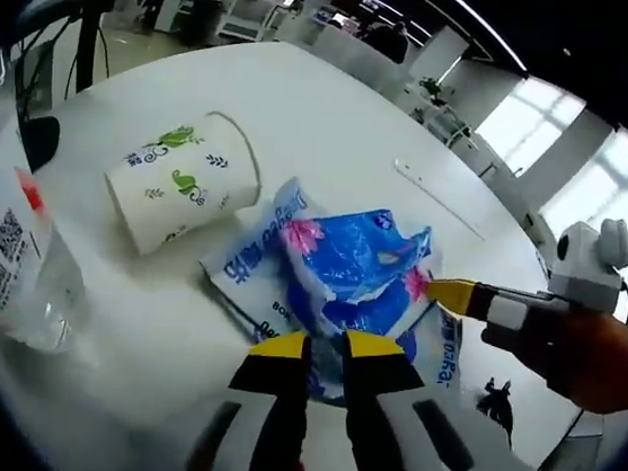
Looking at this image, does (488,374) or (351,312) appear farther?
(488,374)

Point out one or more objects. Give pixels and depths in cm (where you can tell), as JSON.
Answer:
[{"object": "white table", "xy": [320, 106], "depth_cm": 38.1}, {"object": "clear water bottle", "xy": [3, 269]}, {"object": "paper cup", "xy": [179, 187], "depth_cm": 10.0}]

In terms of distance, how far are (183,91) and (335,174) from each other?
22.5 cm

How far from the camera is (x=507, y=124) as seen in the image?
261.4cm

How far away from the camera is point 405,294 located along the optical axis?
0.186 m

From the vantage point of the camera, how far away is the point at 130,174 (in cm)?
8.4

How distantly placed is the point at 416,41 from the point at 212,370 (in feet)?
21.831

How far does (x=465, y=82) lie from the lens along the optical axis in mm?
3977

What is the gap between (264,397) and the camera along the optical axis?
0.209ft

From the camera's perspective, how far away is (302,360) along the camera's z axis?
0.287ft

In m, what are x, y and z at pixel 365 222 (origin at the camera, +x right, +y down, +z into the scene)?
(0.043, -0.011, 0.195)

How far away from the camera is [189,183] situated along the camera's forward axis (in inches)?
4.08

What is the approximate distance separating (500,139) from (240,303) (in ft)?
14.206

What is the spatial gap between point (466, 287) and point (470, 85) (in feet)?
19.818

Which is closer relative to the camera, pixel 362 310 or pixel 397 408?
pixel 397 408

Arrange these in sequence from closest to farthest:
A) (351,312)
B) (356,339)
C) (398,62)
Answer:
1. (356,339)
2. (351,312)
3. (398,62)

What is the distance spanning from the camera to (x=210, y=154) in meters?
0.111

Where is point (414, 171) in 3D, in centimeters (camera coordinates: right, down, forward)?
(19.1, -12.1, 41.5)
